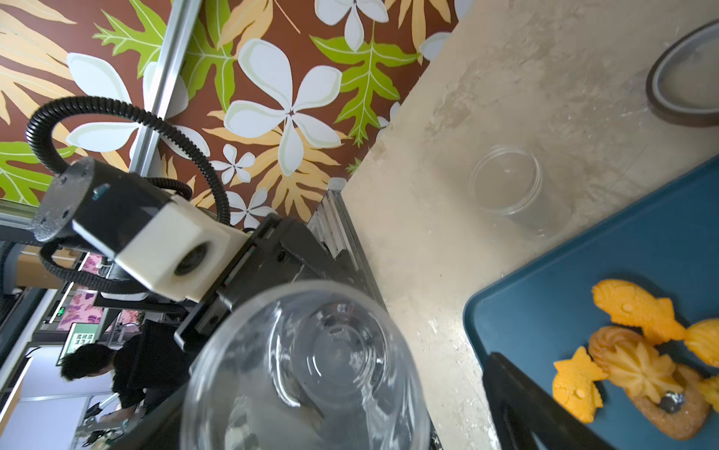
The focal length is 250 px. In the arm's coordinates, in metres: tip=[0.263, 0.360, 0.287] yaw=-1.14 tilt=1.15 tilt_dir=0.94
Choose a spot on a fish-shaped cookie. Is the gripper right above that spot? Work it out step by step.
Fish-shaped cookie: pixel (575, 392)
Where the gripper would land: (554, 363)
Offset right in the image ≈ 0.011 m
Offset up in the image ≈ -0.022 m
Image right, in the arm's axes = (cos(yaw), sin(yaw)) = (cos(-1.14), sin(-1.14)) = (0.418, -0.909)
Image up, in the arm's axes = (-sin(yaw), cos(yaw)) = (0.909, 0.418)
Move = offset right × image right + offset up × image up = 0.011 × (0.418, -0.909) + (-0.022) × (0.909, 0.418) = (-0.015, -0.019) m
Goal = tip + move = (0.263, 0.360) + (-0.015, -0.019) = (0.248, 0.341) m
Length of the move = √((-0.015)² + (-0.019)²) = 0.024 m
Lined up (within 0.02 m)? 0.024 ≥ 0.02, so no
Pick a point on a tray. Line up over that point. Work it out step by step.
Tray: pixel (533, 316)
Where the gripper would land: (554, 363)
Offset right in the image ≈ -0.009 m
Offset up in the image ≈ 0.045 m
Image right, in the arm's axes = (cos(yaw), sin(yaw)) = (cos(-1.14), sin(-1.14)) = (0.418, -0.909)
Image up, in the arm's axes = (-sin(yaw), cos(yaw)) = (0.909, 0.418)
Move = offset right × image right + offset up × image up = -0.009 × (0.418, -0.909) + 0.045 × (0.909, 0.418) = (0.037, 0.027) m
Goal = tip + move = (0.263, 0.360) + (0.037, 0.027) = (0.300, 0.387) m
Length of the move = √(0.037² + 0.027²) = 0.046 m
Lined up to begin with (within 0.02 m)? 0.046 ≥ 0.02, so no
